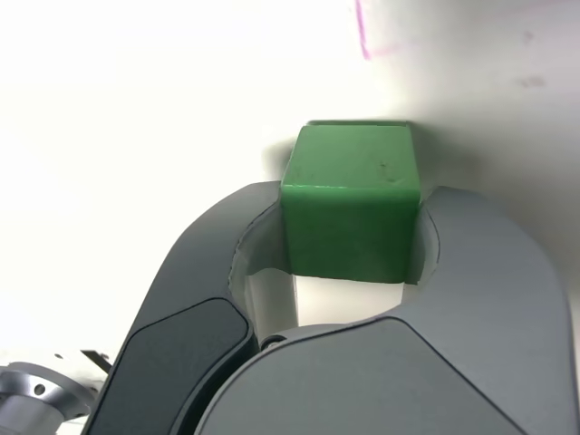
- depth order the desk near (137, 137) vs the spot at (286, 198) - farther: desk near (137, 137)
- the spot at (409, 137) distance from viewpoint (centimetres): 11.7
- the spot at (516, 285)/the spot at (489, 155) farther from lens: spot at (489, 155)
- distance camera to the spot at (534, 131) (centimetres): 12.1
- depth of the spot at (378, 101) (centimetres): 12.6
